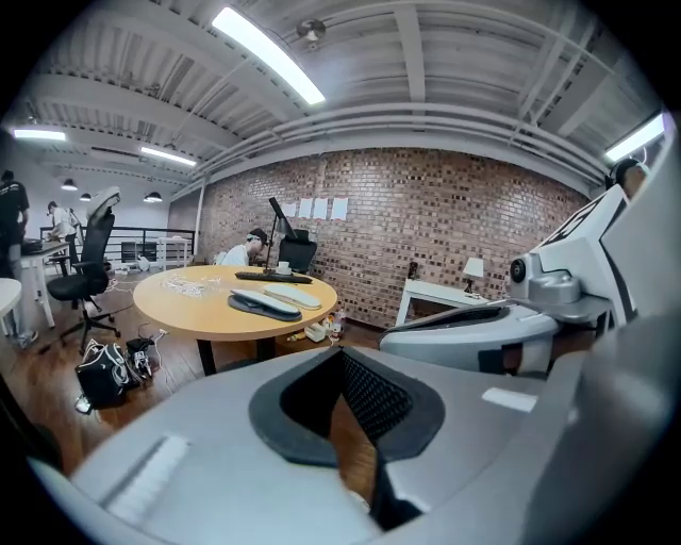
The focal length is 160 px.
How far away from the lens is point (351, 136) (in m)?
1.97

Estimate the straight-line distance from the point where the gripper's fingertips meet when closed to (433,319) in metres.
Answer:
0.08

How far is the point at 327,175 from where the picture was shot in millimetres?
2168

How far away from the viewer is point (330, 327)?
1.81 metres

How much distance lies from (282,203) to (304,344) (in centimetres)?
221.5

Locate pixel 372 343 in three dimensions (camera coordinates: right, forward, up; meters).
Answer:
(0.394, 1.751, -0.865)

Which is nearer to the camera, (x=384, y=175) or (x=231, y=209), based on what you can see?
(x=384, y=175)

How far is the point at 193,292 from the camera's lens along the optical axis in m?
0.52

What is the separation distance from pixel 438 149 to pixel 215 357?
3.33 meters

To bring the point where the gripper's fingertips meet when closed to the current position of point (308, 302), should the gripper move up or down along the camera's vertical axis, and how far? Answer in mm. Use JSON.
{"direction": "down", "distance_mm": 77}

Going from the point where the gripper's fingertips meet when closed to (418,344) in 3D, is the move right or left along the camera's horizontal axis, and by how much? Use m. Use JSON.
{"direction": "right", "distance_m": 0.041}

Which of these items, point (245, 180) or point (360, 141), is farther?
point (245, 180)

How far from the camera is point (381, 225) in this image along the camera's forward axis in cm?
191.7

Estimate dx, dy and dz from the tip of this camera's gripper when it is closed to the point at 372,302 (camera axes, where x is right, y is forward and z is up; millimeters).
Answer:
(428, 1908, -381)

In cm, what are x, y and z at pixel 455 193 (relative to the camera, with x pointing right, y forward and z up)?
(136.7, 153.2, 89.2)

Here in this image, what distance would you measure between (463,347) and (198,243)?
5.94 metres

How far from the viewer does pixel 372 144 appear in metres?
1.87

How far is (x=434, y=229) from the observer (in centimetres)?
167.2

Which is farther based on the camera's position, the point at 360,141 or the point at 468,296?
the point at 360,141

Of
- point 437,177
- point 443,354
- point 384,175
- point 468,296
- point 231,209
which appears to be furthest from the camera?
point 231,209

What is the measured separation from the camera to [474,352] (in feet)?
0.21

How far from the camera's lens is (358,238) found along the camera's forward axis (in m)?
2.05

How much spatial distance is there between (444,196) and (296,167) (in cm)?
227.4

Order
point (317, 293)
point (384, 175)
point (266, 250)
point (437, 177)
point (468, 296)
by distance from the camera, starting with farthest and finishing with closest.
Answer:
point (266, 250) > point (384, 175) > point (437, 177) > point (468, 296) > point (317, 293)

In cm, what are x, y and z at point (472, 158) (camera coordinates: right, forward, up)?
(164.3, 138.5, 136.7)

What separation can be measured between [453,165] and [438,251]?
1098mm

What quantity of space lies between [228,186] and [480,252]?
198.31 inches
